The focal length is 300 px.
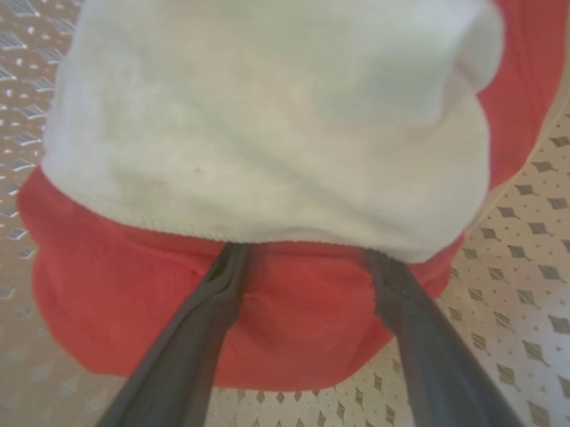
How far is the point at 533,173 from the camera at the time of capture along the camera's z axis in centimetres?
11.7

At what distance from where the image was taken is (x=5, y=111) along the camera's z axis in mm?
109

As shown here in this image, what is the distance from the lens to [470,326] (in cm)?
12.0

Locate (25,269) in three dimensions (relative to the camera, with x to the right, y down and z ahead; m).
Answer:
(-0.119, 0.026, 0.144)

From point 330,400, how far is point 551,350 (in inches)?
4.20

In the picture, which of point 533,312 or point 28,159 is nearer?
point 533,312

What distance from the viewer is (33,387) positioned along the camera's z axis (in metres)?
0.134

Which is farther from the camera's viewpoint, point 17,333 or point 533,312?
point 17,333

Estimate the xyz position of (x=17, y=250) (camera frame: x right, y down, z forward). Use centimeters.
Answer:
(-12.0, 1.7, 14.1)

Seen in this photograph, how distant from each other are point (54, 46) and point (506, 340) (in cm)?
20.0

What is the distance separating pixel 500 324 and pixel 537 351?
1.6cm

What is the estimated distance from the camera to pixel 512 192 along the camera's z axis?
12.5 cm

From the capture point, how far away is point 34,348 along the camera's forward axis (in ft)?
0.463

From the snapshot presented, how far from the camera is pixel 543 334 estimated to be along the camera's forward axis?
9.5cm

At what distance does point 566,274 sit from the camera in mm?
95

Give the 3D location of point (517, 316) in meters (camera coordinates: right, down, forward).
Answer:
(0.090, 0.040, 0.105)

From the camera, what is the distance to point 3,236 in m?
0.135

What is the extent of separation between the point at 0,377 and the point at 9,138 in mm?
98

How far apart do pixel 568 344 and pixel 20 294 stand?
0.222m
